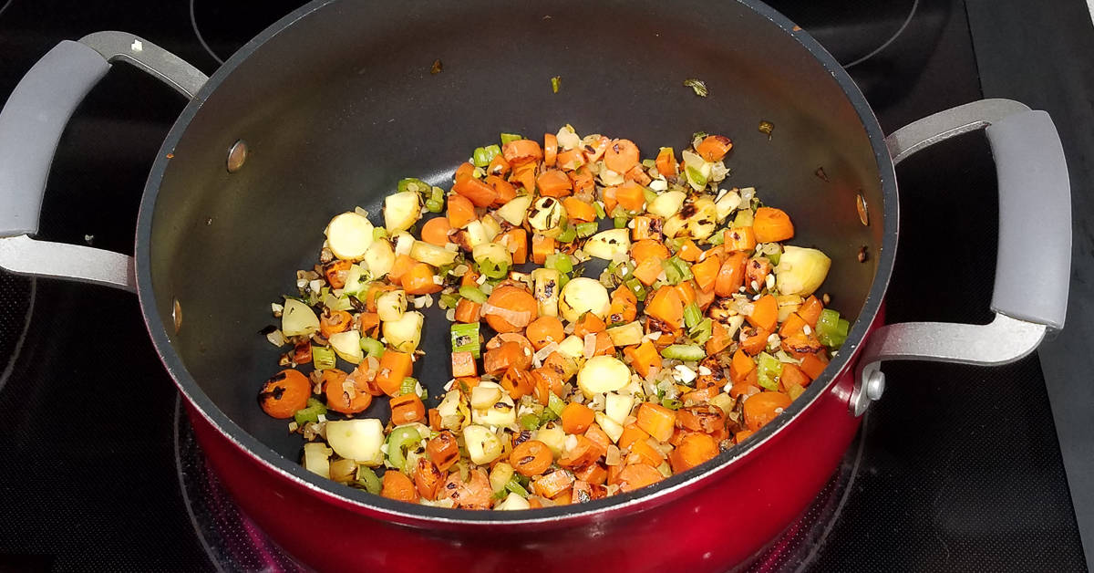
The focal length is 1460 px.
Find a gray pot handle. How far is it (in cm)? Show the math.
Pixel: (1014, 255)
Endpoints: (861, 413), (1036, 113)
Apparent span = √((1036 − 861)² + (413 − 113)²) = 347 px
True span ≈ 10.5 cm
Depth = focal length × true span ÷ apparent span = 1460 × 10.5 ÷ 347 = 44.2 cm
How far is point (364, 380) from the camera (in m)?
0.563
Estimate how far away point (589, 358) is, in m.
0.562
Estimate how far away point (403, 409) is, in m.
0.550
